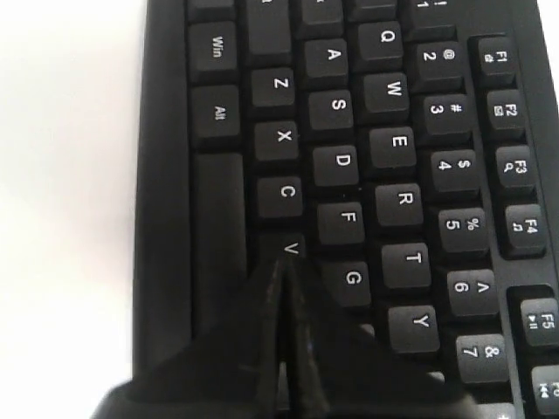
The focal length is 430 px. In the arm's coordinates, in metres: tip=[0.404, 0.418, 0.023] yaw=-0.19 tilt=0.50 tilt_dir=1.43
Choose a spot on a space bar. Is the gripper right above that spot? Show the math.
Space bar: pixel (218, 236)
Going straight down, the gripper lands at: (284, 307)
Error right in the picture: about -0.020 m
Error up in the picture: about 0.022 m
Picture right, in the arm's axes = (cos(yaw), sin(yaw)) = (cos(-0.19), sin(-0.19)) = (0.982, -0.189)
Picture up, in the arm's axes = (-sin(yaw), cos(yaw)) = (0.189, 0.982)
Move = error right * picture right + error up * picture up = -0.020 * (0.982, -0.189) + 0.022 * (0.189, 0.982) = (-0.015, 0.025) m
New position = tip + move = (0.404, 0.418) + (-0.015, 0.025) = (0.389, 0.443) m
Distance to move = sqrt((-0.015)^2 + 0.025^2) = 0.029 m
Lined up (within 0.02 m)? 0.029 >= 0.02, so no
